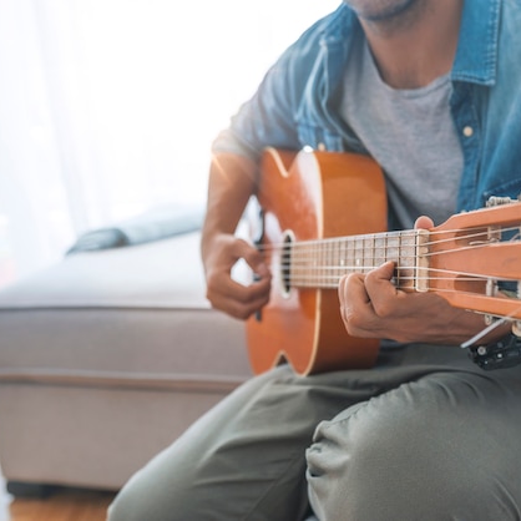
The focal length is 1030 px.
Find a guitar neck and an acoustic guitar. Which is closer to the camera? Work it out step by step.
Guitar neck: at (358, 258), depth ≈ 155.7 cm
Acoustic guitar: at (453, 261), depth ≈ 130.7 cm
Depths: 130.7 < 155.7
Closer to the camera: acoustic guitar
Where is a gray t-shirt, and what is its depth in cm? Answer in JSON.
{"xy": [406, 140], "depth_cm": 174.0}
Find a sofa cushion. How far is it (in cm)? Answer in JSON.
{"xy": [110, 320], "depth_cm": 228.8}
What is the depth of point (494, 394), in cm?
155.3
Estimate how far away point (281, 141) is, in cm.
214.5
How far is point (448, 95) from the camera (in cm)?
167.3
